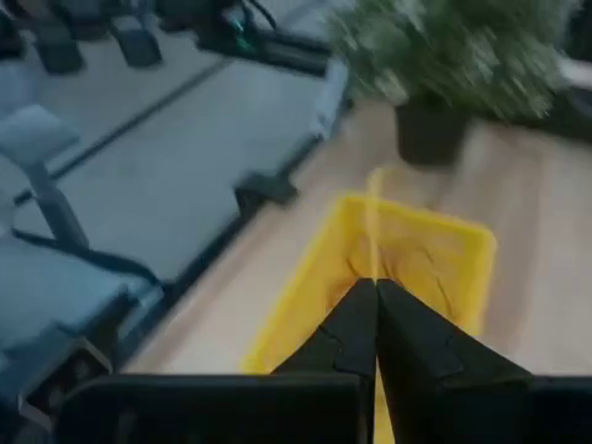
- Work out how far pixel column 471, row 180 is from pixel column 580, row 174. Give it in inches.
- 4.3 inches
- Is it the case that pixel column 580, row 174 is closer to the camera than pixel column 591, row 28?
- yep
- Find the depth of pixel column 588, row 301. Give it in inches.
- 10.8 inches
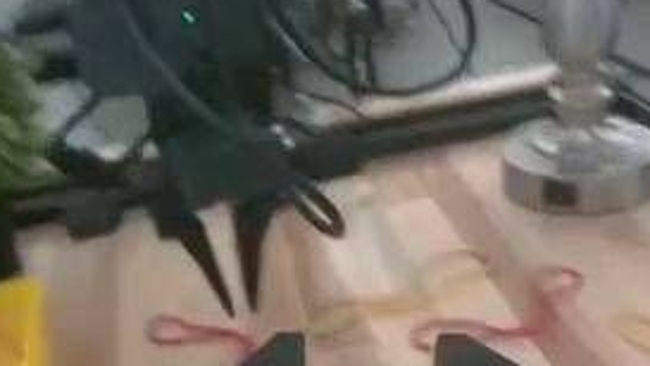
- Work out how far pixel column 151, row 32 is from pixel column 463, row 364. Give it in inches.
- 13.0 inches
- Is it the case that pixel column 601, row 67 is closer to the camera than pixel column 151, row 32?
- nope
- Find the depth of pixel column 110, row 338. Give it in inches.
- 21.1 inches
